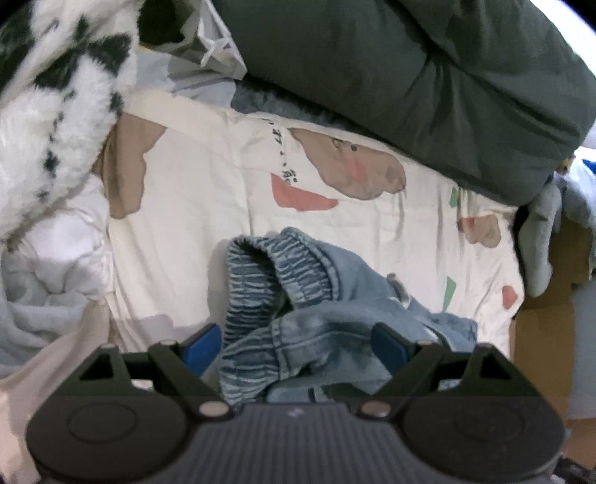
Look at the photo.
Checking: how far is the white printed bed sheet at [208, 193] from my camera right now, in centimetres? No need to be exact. 24 cm.
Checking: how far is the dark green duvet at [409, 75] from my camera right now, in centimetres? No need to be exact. 28 cm.
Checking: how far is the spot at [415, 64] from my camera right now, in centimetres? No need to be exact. 26 cm.
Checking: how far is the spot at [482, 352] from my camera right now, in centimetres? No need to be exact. 8 cm.
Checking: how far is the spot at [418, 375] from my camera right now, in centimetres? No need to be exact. 7 cm.
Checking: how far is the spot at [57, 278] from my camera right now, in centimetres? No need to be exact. 13 cm.
